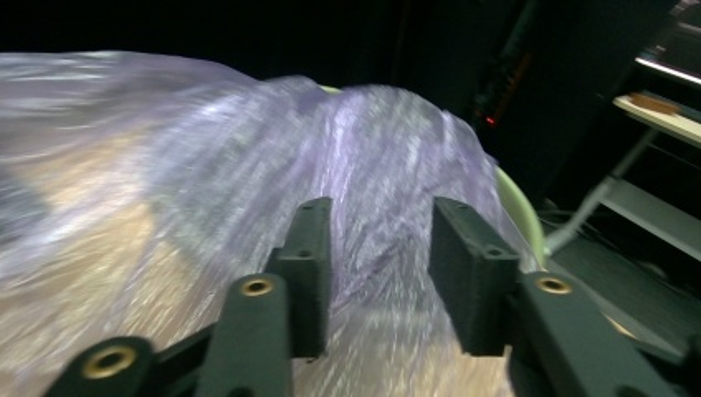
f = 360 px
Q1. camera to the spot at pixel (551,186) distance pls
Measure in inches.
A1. 66.9 inches or so.

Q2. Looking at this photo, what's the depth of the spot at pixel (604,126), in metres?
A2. 1.569 metres, roughly.

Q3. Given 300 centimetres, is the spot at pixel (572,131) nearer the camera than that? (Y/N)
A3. Y.

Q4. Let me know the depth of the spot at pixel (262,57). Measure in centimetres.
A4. The spot at pixel (262,57) sits about 150.5 centimetres away.

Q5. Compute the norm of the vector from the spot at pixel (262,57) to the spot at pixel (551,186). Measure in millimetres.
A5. Just about 1443 millimetres.

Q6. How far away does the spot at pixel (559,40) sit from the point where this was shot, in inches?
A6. Depth: 66.6 inches.

